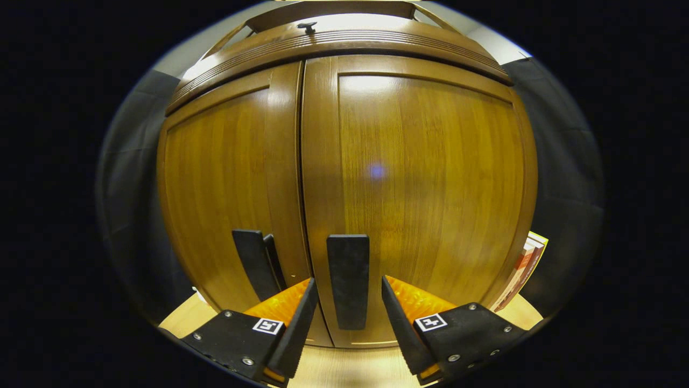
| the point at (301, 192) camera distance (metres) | 0.148 |
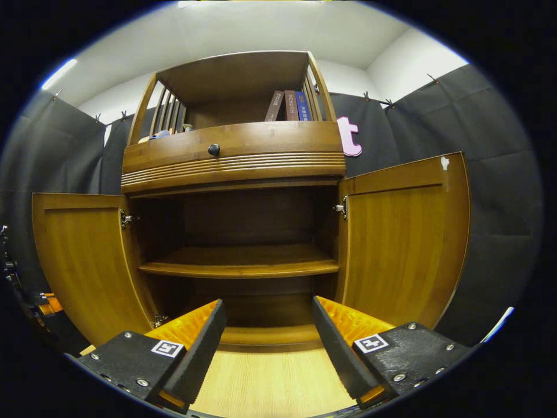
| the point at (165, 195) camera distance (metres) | 0.403 |
